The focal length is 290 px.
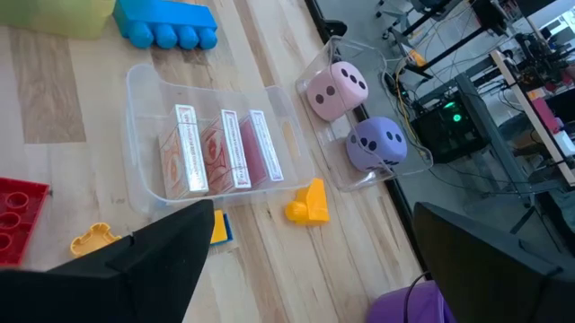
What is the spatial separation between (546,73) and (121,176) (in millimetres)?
3364

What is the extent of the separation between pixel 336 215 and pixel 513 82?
2860mm

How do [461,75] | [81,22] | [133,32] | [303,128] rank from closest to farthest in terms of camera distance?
[81,22] < [133,32] < [303,128] < [461,75]

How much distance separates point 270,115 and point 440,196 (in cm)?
254.0

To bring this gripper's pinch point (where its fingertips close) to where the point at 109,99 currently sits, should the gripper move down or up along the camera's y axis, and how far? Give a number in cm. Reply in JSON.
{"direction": "up", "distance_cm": 8.9}

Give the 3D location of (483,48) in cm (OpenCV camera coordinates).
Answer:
(209.8, -121.5, 309.5)

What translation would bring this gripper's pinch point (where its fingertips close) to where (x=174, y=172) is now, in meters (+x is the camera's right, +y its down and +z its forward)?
(-0.123, -0.008, 0.183)

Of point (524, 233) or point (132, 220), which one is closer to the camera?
point (132, 220)

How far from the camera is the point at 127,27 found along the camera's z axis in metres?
0.352

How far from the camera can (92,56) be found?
331 mm

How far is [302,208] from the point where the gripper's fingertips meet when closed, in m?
0.288

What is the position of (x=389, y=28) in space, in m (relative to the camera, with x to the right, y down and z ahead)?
(1.201, -1.582, 3.423)

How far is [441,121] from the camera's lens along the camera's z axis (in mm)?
2812

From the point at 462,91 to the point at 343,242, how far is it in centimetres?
287.9

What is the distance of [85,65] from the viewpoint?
1.054 feet

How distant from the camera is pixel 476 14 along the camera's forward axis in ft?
9.245

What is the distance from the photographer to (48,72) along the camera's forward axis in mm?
296

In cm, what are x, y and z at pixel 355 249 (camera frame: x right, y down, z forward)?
(10.8, 13.9, 46.5)

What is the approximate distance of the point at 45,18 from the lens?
29.0 cm

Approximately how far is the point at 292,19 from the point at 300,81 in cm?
18.2

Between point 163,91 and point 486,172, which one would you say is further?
point 486,172

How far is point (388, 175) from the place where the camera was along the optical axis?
19.96 inches

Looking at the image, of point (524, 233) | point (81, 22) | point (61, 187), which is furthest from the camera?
point (524, 233)

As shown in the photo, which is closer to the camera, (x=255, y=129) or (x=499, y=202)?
(x=255, y=129)

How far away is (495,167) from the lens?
2982mm

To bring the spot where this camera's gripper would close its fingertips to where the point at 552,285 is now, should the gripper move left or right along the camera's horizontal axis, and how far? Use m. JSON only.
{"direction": "right", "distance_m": 0.041}

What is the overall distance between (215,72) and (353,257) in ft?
1.158
